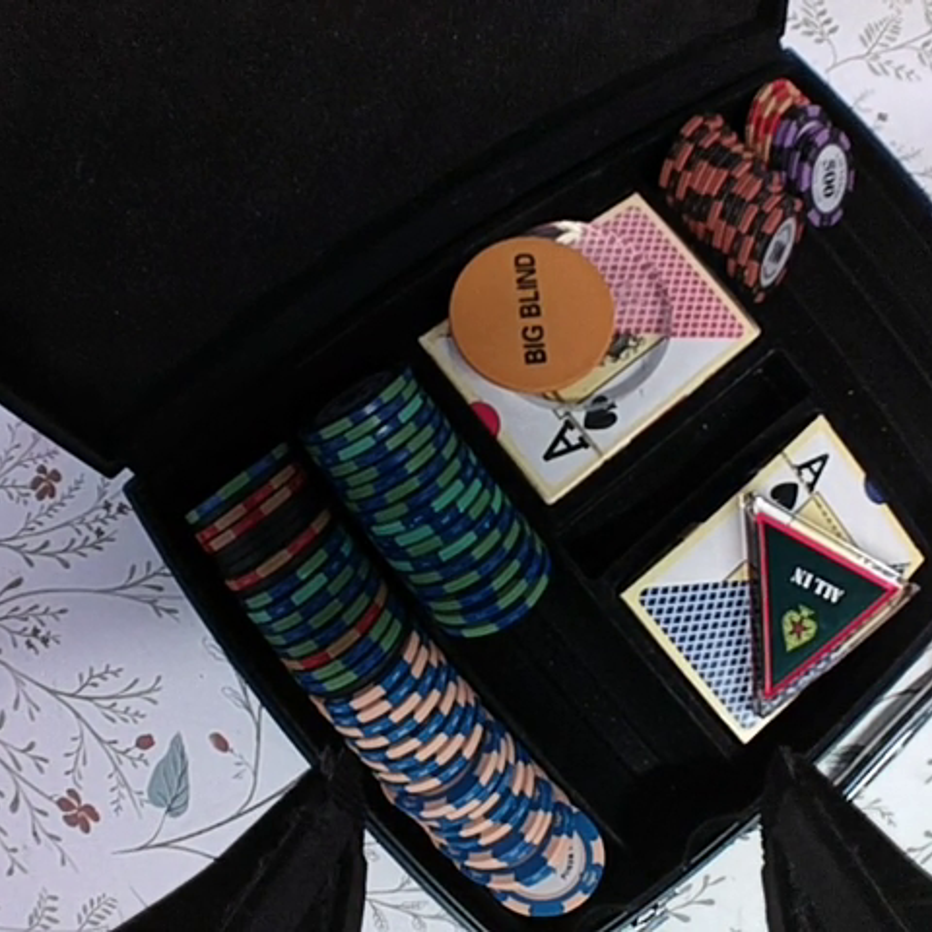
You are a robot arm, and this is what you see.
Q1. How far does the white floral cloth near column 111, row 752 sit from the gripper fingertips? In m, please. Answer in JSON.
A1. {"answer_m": 0.197}

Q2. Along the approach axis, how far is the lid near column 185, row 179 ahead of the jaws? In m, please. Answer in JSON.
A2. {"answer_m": 0.089}

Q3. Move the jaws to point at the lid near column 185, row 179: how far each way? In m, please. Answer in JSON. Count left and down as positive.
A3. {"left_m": 0.094, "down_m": -0.090}

